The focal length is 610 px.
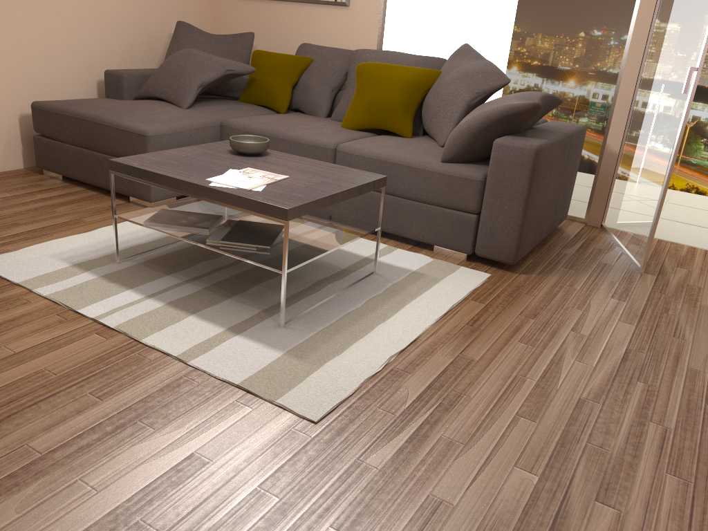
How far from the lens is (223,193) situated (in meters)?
2.69

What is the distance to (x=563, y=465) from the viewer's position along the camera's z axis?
2.03 m

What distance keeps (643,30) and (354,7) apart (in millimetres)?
2302

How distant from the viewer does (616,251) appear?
4157 mm

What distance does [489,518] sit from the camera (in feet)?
5.83

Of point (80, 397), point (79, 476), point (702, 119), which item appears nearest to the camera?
point (79, 476)

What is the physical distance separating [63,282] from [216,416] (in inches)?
52.8

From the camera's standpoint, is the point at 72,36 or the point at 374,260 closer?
the point at 374,260

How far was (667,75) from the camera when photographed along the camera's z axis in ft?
12.4

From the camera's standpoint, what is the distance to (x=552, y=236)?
4.34 metres

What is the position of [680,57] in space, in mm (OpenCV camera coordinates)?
(1920, -1225, 3603)

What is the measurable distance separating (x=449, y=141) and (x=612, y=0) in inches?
68.6

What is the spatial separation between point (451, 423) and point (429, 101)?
2686 millimetres

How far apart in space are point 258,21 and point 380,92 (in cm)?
211

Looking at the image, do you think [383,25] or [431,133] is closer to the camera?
[431,133]

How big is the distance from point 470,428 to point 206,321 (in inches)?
48.9

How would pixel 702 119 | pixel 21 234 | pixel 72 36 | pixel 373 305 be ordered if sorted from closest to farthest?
1. pixel 373 305
2. pixel 21 234
3. pixel 72 36
4. pixel 702 119

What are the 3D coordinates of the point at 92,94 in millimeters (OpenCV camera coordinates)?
(-2195, -1435, 5143)

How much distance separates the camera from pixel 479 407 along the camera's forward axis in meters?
2.30

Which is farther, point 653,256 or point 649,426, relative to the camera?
point 653,256

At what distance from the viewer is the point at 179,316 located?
8.99 feet

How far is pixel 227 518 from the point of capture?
1695mm

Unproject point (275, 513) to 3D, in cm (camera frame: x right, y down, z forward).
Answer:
(-22, 70, 173)
